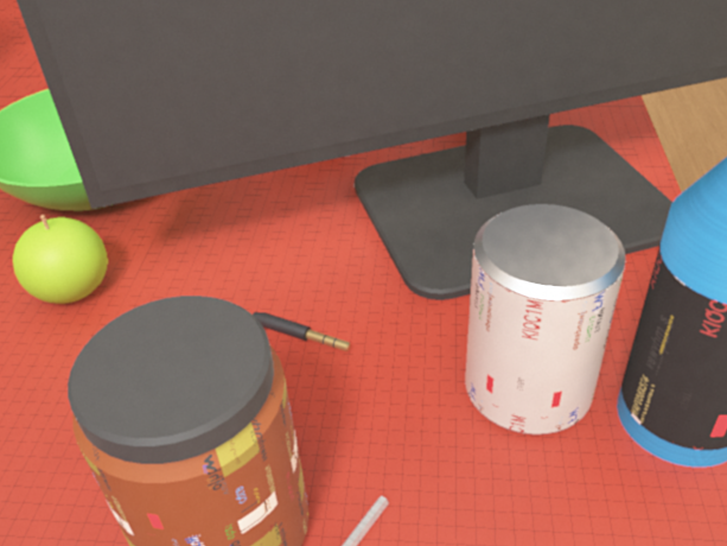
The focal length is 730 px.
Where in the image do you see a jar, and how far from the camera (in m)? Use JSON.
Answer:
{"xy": [191, 433], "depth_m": 0.263}

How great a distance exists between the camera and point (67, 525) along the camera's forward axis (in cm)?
37.8

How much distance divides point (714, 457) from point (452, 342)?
0.529 ft

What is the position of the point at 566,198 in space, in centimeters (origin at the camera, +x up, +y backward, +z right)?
(5.7, -55.7, 15.6)

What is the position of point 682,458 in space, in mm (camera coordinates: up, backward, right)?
(-98, -382, 169)

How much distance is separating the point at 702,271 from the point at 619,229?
0.22m

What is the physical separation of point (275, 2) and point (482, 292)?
0.665 feet

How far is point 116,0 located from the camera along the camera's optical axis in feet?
1.27

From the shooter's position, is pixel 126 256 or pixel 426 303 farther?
pixel 126 256

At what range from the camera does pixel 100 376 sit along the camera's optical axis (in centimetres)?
28.5

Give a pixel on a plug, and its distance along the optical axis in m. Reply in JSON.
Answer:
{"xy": [299, 330], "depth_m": 0.465}

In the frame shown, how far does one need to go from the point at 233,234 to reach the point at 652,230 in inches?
12.27

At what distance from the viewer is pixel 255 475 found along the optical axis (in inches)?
11.47

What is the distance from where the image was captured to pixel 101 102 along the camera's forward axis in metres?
0.42

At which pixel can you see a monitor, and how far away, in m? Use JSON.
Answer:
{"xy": [380, 87], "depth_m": 0.466}

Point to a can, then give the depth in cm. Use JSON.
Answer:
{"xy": [540, 316], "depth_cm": 34.3}

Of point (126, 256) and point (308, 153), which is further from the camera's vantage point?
point (126, 256)

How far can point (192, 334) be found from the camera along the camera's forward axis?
300mm

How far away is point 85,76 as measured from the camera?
407 mm

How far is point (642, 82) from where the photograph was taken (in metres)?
0.53

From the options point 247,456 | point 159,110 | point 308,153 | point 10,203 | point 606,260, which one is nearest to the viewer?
point 247,456
